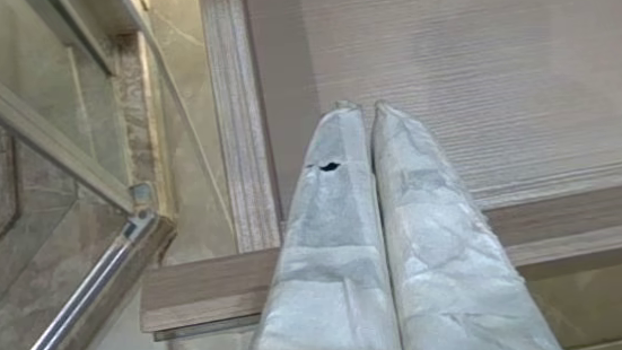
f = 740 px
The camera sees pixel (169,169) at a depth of 62.6 cm.
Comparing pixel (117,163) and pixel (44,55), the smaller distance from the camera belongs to pixel (44,55).
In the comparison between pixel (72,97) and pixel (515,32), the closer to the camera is pixel (515,32).
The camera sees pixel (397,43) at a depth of 43.0 cm.
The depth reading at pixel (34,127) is 38.4 cm.
